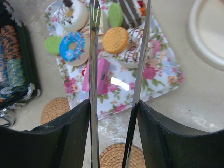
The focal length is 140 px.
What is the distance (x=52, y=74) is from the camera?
318mm

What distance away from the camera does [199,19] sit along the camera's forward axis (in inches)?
8.75

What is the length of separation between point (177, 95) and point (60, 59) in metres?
0.248

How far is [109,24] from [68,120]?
0.756 feet

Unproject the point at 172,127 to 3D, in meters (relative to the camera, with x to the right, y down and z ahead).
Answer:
(0.032, 0.023, 0.075)

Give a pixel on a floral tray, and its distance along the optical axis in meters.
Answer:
(154, 77), 0.242 meters

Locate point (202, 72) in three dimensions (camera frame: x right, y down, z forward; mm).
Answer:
(142, -23, 221)

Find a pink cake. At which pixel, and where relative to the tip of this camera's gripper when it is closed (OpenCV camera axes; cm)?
(99,75), offset (-2.5, -3.8, 9.6)

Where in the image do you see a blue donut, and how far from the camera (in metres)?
(72, 47), 0.266 metres

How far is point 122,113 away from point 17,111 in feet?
0.885

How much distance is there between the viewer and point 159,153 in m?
0.076

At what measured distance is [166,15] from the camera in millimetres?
251

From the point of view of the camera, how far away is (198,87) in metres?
0.220

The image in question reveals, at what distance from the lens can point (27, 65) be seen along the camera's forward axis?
1.002 feet

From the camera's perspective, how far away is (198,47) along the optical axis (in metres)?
0.215

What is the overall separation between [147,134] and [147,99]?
13.5 centimetres

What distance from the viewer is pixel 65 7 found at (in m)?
0.288

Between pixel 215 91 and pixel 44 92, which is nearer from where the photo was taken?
pixel 215 91

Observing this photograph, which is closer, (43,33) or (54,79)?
(54,79)

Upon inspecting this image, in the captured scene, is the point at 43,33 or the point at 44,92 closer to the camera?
the point at 44,92

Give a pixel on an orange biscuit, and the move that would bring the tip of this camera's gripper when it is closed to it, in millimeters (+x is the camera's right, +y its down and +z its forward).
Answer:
[115,39], offset (3, -95, 77)
